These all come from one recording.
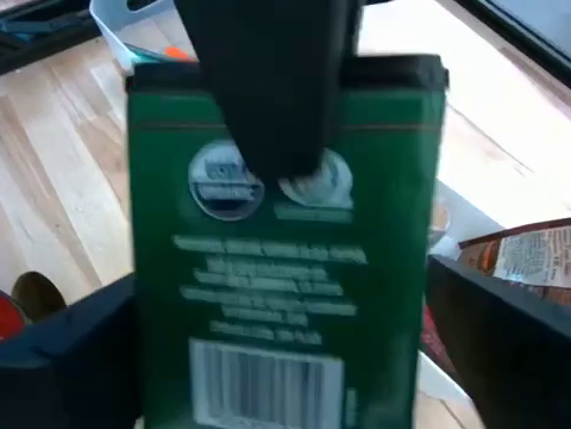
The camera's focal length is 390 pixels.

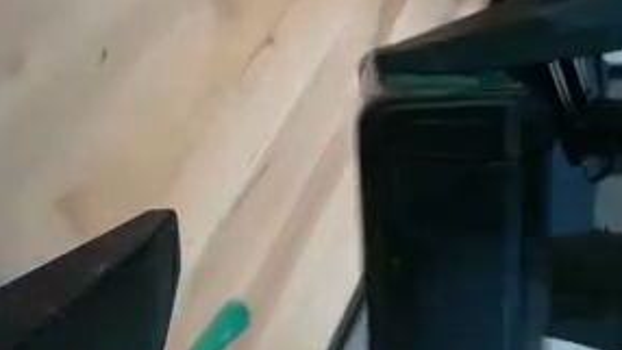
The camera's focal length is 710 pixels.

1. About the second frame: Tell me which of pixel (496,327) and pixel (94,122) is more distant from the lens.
pixel (94,122)
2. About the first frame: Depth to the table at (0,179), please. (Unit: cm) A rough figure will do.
36 centimeters
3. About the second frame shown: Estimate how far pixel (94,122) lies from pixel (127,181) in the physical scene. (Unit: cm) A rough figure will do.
3 centimeters
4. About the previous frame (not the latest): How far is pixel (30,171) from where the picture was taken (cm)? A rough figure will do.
37 centimeters
